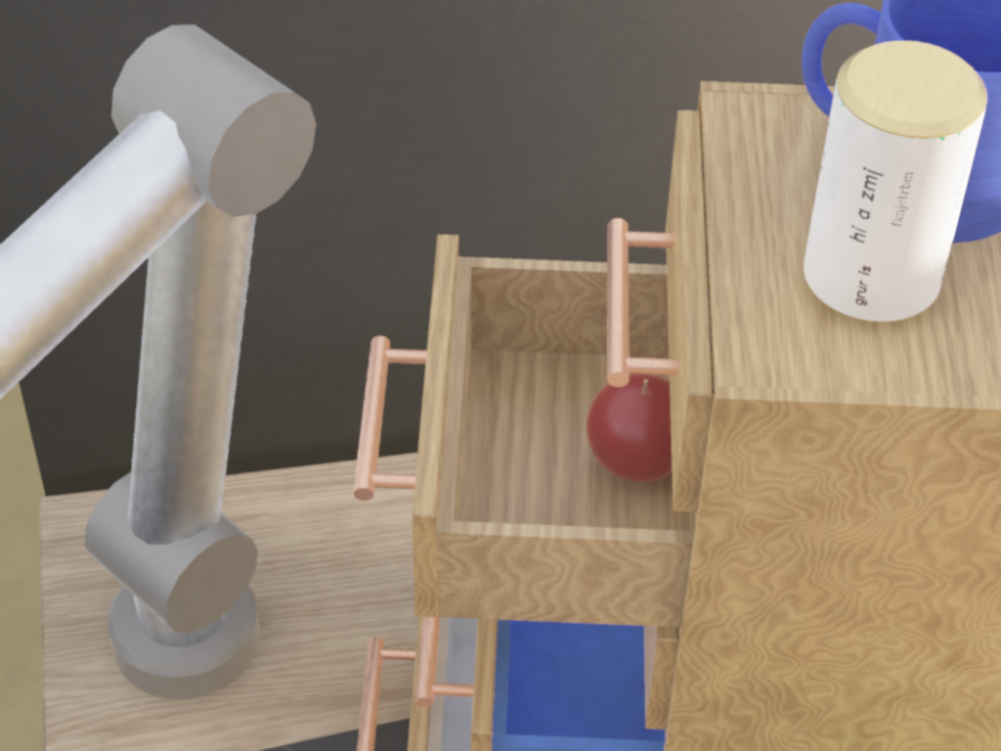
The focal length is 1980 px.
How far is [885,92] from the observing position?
0.866 metres

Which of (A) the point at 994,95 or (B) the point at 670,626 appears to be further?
(B) the point at 670,626

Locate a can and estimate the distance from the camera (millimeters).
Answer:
[892,179], 872 millimeters

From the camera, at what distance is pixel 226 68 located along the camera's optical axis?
1.102m

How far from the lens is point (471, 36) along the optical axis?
1375mm

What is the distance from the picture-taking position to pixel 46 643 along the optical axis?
1.408m

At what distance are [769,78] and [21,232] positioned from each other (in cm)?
60.7

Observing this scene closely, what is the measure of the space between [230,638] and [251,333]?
278 millimetres

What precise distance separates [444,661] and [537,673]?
7.2 centimetres

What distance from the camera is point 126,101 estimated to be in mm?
1116

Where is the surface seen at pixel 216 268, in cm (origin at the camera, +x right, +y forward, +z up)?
(-16.7, 116.1, 6.3)

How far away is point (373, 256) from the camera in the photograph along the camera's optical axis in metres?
1.511

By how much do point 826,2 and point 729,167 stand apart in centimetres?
43.7

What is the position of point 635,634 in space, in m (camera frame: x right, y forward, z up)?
(0.088, 1.289, -0.169)

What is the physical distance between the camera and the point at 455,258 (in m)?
1.122

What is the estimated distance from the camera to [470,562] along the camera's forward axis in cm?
102.4

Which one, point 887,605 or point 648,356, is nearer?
point 887,605
